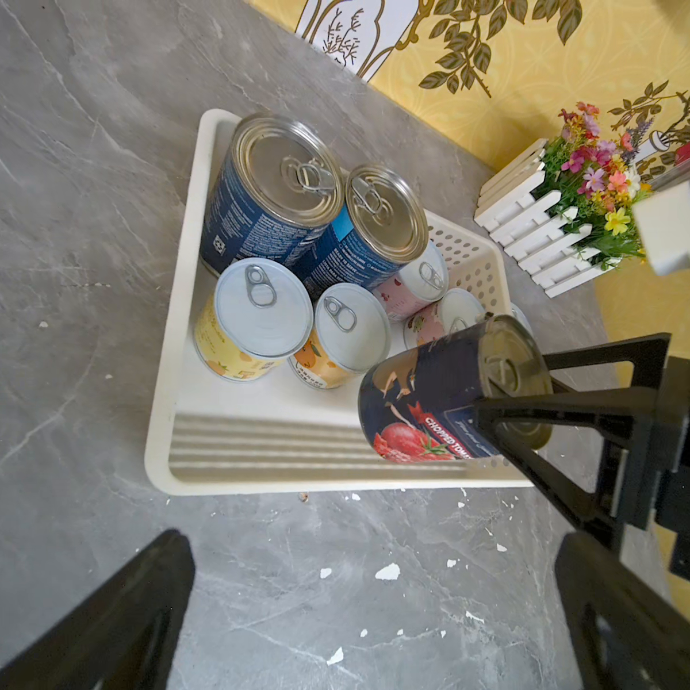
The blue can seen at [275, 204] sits 8.6 inches from the gripper's fingertips.
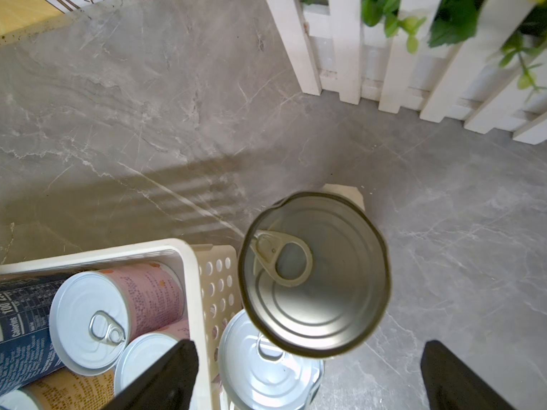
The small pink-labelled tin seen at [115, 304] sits 6.9 inches from the gripper's fingertips.
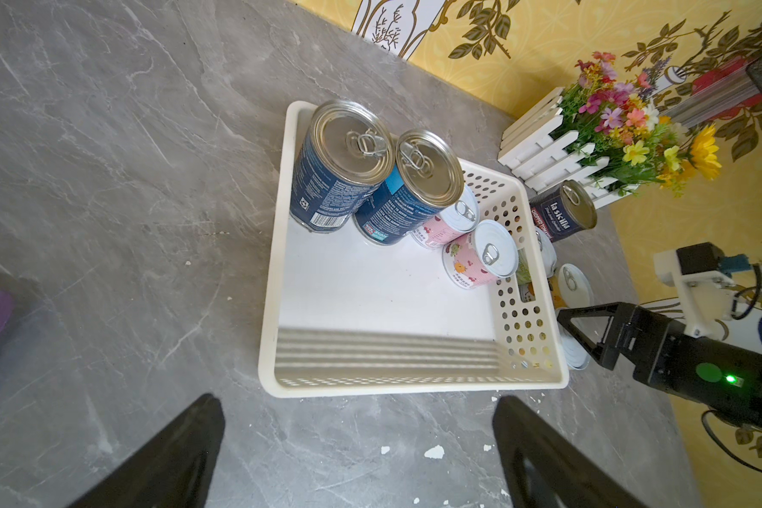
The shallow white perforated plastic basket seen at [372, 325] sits 9.6 inches from the gripper's fingertips.
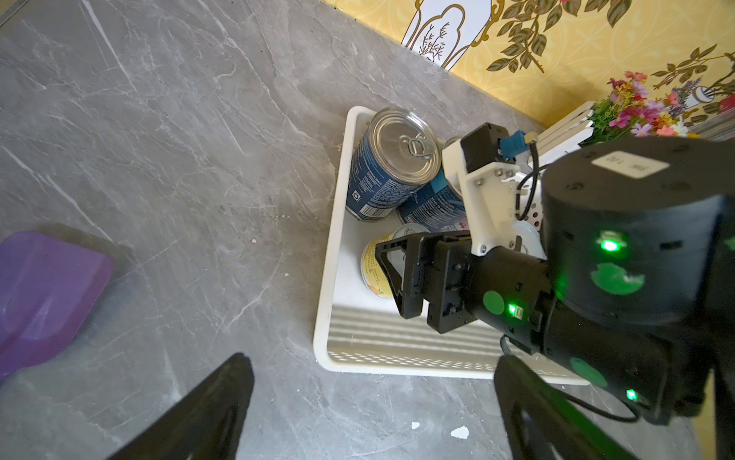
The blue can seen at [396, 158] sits 7.9 inches from the gripper's fingertips.
